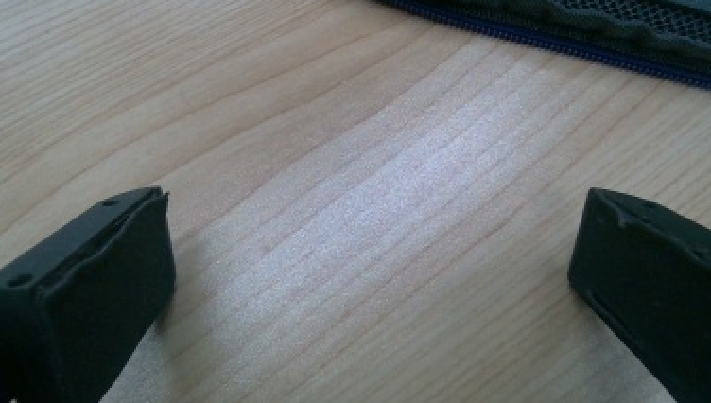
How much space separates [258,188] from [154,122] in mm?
37

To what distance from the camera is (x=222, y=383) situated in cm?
8.8

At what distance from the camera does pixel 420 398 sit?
0.290ft

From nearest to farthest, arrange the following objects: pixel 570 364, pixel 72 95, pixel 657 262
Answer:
pixel 657 262 < pixel 570 364 < pixel 72 95

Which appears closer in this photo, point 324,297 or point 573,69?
point 324,297

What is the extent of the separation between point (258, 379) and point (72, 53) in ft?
0.363

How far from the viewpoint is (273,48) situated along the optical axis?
12.5 cm

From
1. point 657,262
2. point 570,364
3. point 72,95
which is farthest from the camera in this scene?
point 72,95

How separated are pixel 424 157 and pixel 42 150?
0.340ft

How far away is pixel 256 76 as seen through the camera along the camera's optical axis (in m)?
0.121

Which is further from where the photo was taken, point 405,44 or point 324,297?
point 405,44

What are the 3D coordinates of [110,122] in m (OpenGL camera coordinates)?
(-0.069, 0.022, -0.113)

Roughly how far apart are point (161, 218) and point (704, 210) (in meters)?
0.132

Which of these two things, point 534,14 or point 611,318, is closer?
point 611,318

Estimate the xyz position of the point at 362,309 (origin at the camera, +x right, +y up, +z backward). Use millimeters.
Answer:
(1, -25, -96)

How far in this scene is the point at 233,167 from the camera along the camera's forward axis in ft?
0.357

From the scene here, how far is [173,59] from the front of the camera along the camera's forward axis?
122 millimetres

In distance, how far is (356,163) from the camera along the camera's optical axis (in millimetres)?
111

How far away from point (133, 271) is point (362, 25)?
9.9 centimetres

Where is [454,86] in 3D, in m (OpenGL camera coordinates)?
(0.029, 0.034, -0.122)

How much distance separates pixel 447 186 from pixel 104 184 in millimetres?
90

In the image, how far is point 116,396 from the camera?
8.6 centimetres

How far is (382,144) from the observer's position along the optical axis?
11.3cm
